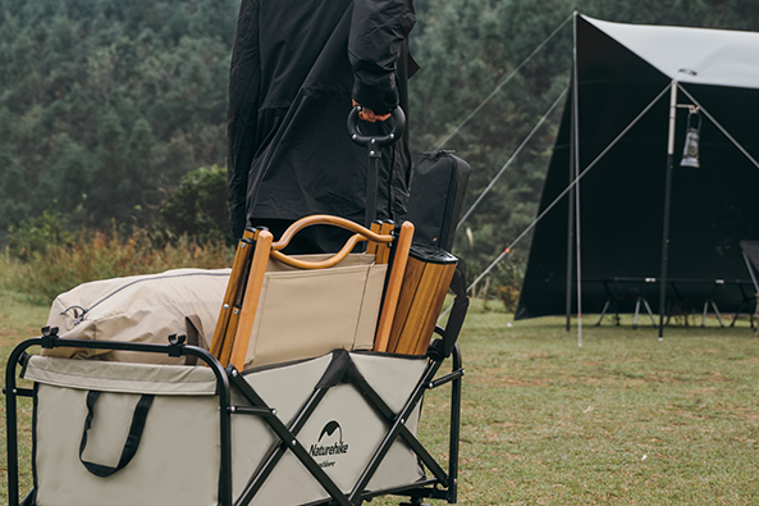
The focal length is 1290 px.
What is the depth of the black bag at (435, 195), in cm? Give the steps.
Endpoints: (446, 151), (425, 245)
Actual size ≈ 23.0 cm
Size in the image = √((446 − 425)² + (245 − 151)²) = 96 px
Distance from the camera = focal length × actual size ÷ size in the image = 1290 × 23.0 ÷ 96 = 309.1 cm
